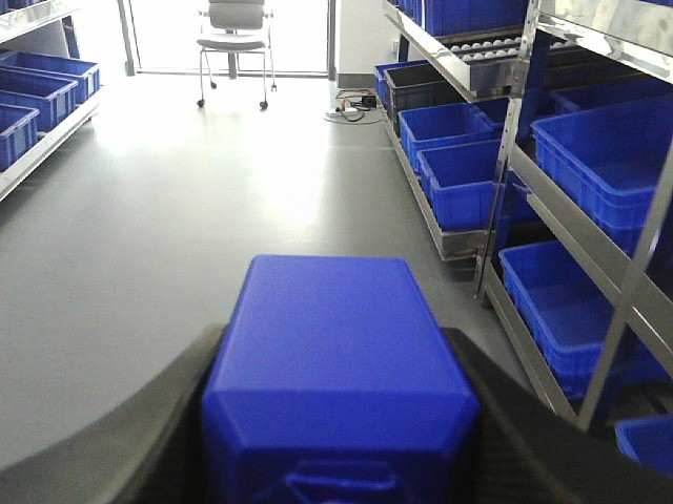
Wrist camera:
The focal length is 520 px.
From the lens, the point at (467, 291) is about 6ft away.
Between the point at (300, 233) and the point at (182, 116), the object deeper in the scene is the point at (182, 116).
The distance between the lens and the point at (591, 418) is 3ft.
